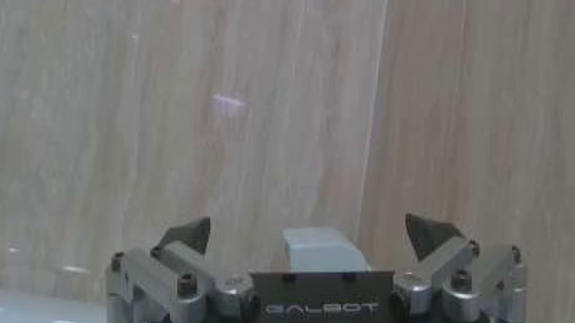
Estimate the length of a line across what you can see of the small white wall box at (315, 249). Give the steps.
Physical span ~ 9.7 cm
Edge pixels: (287, 249), (357, 249)
Span in the image = 357 - 287 = 70 px
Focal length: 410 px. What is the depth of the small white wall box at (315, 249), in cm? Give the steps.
Depth = focal length * physical span / span in the image = 410 * 9.7 / 70 = 56.8 cm
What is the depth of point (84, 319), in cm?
47.3
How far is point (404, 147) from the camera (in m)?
0.59
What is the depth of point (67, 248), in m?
0.59
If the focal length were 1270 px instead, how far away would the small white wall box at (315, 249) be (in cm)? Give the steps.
Depth = focal length * physical span / span in the image = 1270 * 9.7 / 70 = 176.0 cm
